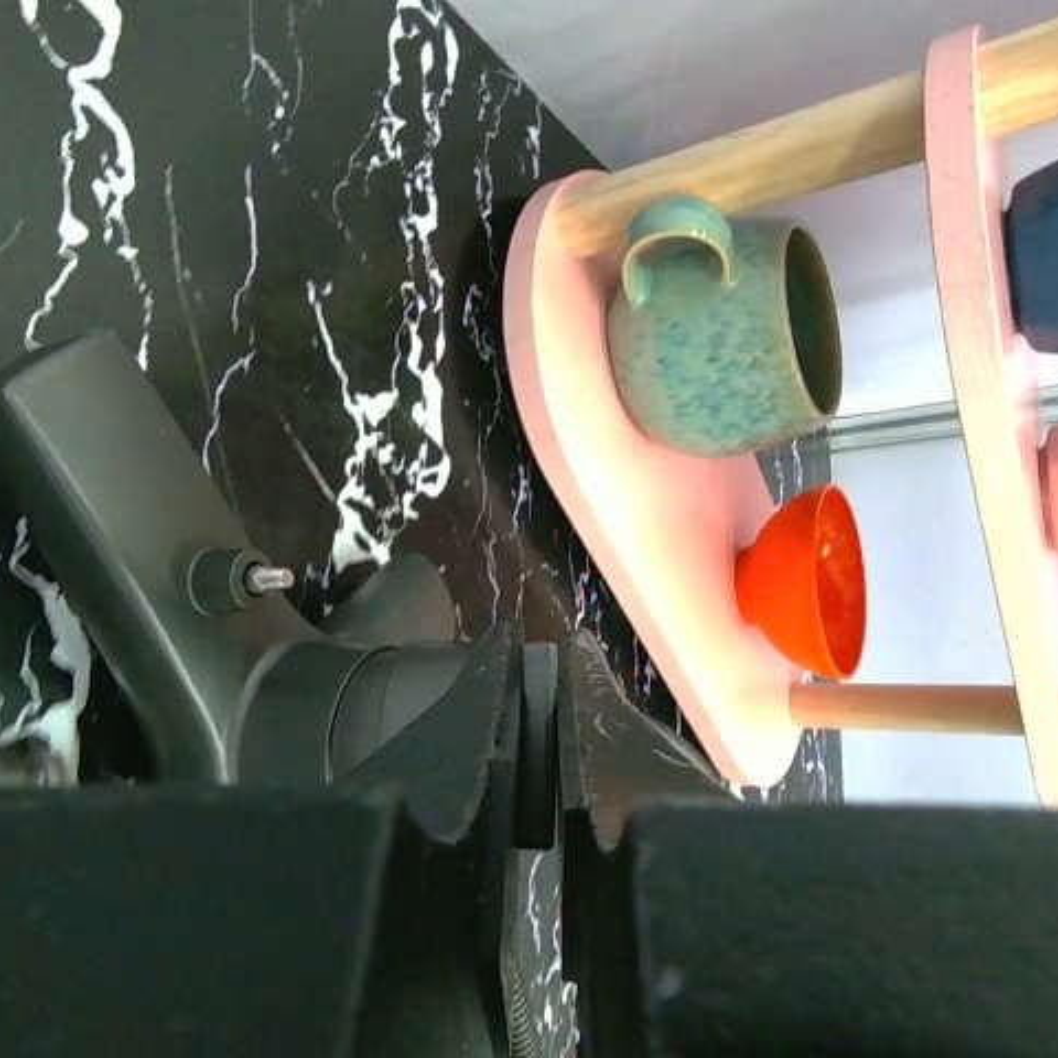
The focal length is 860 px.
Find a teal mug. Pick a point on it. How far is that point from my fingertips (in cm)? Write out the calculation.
Where the fingertips would meet: pixel (536, 648), depth ≈ 14.9 cm
Teal mug: pixel (721, 331), depth ≈ 35.3 cm
Forward = object depth - fingertip depth = 35.3 - 14.9 = 20.4 cm
Right of the fingertips ≈ 7.3 cm
Down from the fingertips ≈ -10.4 cm
Straight-line distance = √(forward² + right² + down²) = √(20.4² + 7.3² + (-10.4)²) = 24.0 cm
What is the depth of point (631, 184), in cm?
35.0
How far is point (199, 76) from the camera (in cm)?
25.6
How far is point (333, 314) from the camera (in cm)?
29.5
